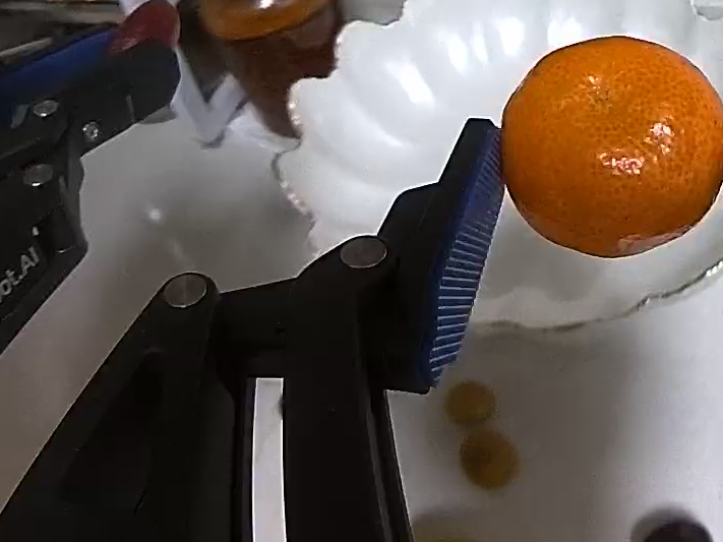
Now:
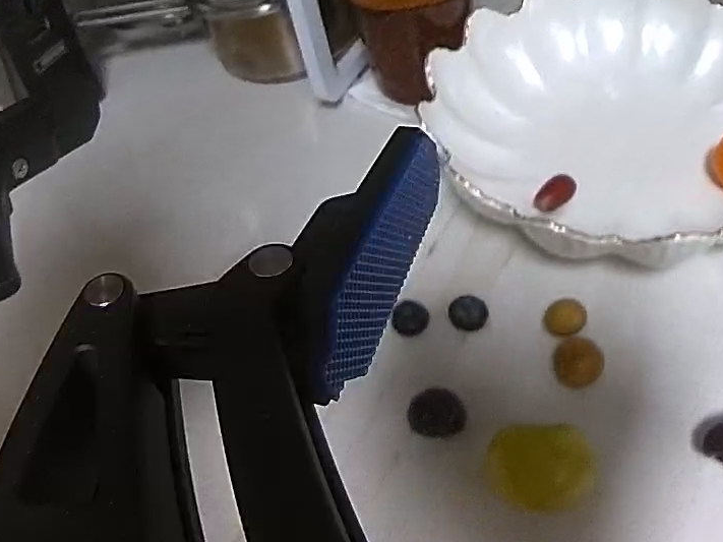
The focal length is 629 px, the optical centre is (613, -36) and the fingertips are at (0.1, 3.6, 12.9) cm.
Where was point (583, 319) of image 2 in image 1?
[490, 406]
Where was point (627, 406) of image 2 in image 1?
[552, 505]
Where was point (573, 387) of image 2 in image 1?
[486, 489]
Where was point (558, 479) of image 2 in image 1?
out of view
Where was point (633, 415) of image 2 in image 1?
[559, 516]
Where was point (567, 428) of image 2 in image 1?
out of view
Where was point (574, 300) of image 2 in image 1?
[478, 382]
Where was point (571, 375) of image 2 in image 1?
[483, 476]
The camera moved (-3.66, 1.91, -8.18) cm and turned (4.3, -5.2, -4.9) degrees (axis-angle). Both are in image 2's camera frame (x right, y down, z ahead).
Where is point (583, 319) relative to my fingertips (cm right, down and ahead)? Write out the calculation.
Same point in image 1: (490, 406)
Lens distortion: too large to triangulate
Depth by eye ≈ 29.8 cm
Right of the camera ≈ -1.6 cm
Down from the camera ≈ 19.0 cm
Offset = (right, down, depth) - fingertips = (-1.6, 19.0, 29.8) - (0.1, 3.6, 12.9) = (-1.7, 15.4, 16.9) cm
Between the fingers? no
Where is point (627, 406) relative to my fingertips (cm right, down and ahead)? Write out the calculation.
Same point in image 1: (552, 505)
Lens distortion: too large to triangulate
Depth by eye ≈ 26.0 cm
Right of the camera ≈ 0.7 cm
Down from the camera ≈ 22.3 cm
Offset = (right, down, depth) - fingertips = (0.7, 22.3, 26.0) - (0.1, 3.6, 12.9) = (0.6, 18.7, 13.1) cm
Between the fingers? no
